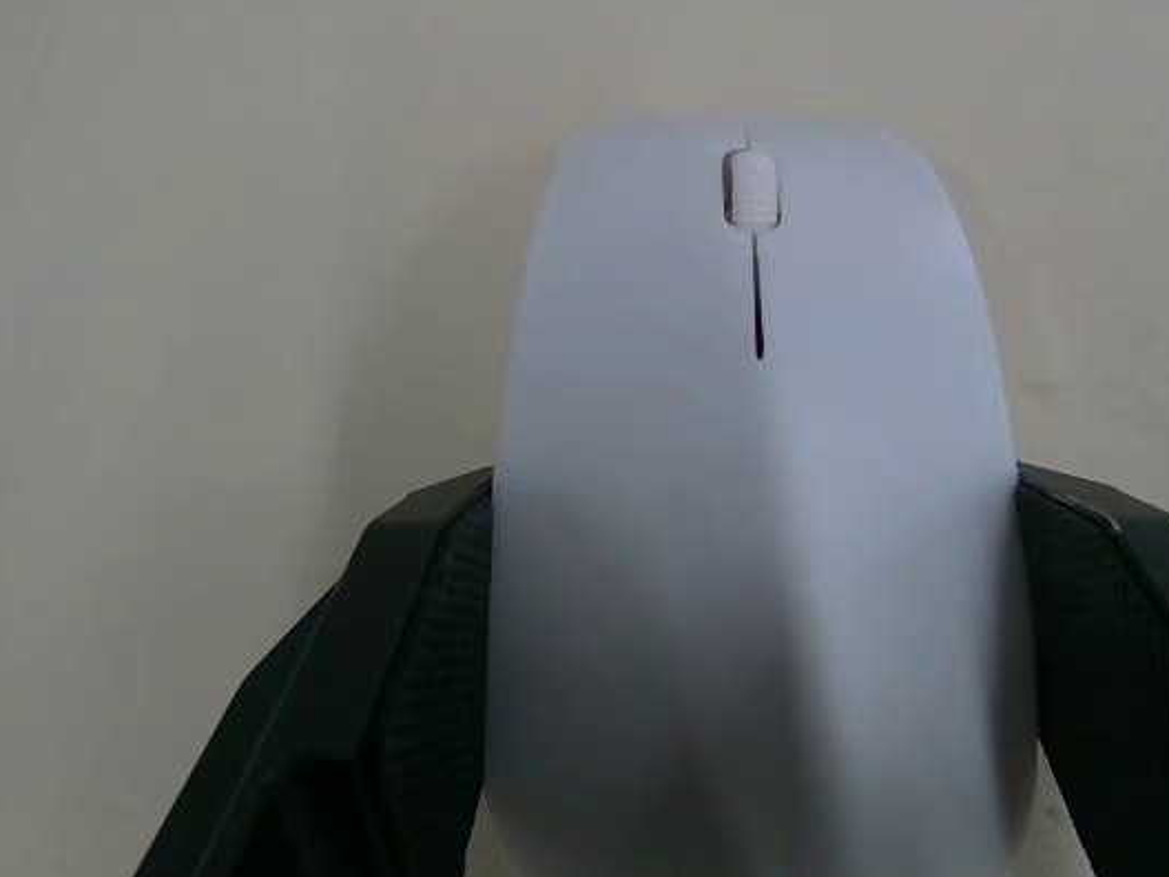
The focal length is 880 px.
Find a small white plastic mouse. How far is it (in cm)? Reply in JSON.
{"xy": [760, 705], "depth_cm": 7.3}
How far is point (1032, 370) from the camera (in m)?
0.12
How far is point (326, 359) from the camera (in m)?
0.12
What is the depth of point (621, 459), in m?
0.08
